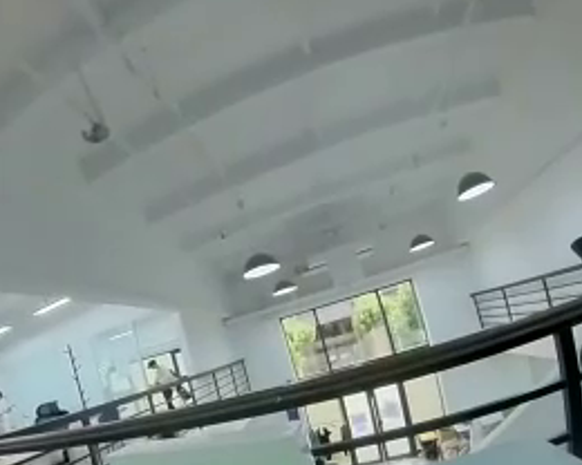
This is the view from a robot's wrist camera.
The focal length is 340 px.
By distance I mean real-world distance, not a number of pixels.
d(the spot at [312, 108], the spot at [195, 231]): 2.83 metres
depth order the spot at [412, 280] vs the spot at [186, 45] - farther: The spot at [412, 280]
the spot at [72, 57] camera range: 2.19 metres
